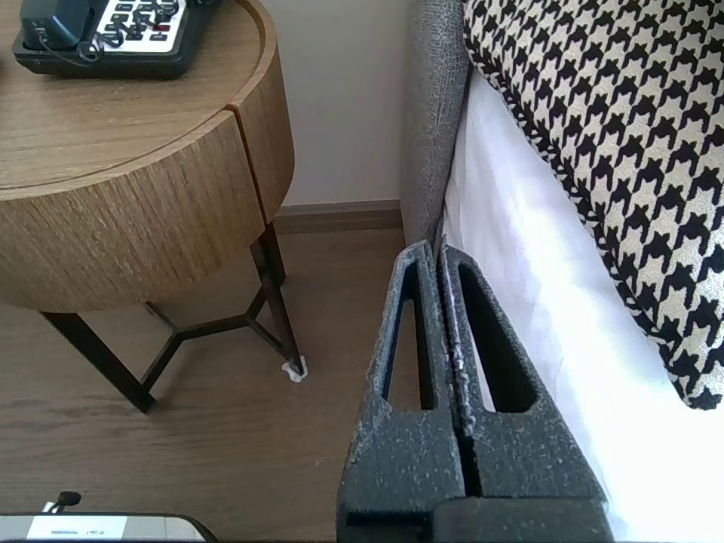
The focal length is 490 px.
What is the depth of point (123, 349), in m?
0.936
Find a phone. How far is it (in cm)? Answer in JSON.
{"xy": [87, 38], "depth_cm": 43.2}
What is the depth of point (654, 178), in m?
0.201
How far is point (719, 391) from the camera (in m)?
0.191
